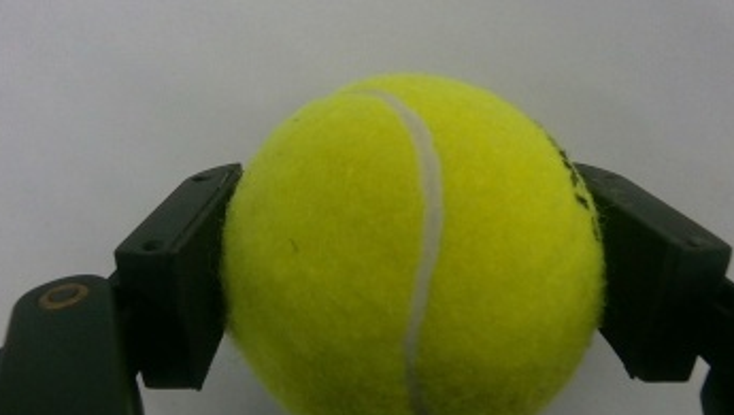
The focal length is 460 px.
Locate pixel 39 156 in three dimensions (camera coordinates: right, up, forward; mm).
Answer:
(-89, 14, 125)

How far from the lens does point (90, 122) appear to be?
0.12 metres

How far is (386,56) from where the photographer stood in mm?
119

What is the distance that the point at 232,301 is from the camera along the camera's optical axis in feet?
0.26

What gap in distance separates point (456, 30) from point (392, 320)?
0.08 m

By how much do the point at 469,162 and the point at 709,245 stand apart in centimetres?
3.9

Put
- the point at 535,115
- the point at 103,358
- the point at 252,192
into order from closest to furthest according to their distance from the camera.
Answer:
the point at 103,358 < the point at 252,192 < the point at 535,115

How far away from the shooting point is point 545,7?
117 mm

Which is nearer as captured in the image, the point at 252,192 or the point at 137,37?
the point at 252,192

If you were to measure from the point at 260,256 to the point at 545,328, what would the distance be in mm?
44

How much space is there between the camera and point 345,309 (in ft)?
0.22

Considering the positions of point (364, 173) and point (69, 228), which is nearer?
point (364, 173)

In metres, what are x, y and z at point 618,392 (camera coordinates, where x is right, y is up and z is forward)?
(0.062, -0.046, 0.113)

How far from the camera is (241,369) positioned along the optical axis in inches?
4.72

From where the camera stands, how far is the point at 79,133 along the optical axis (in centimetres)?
12.4

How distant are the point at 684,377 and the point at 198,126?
11.9 cm

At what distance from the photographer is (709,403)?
0.07 meters
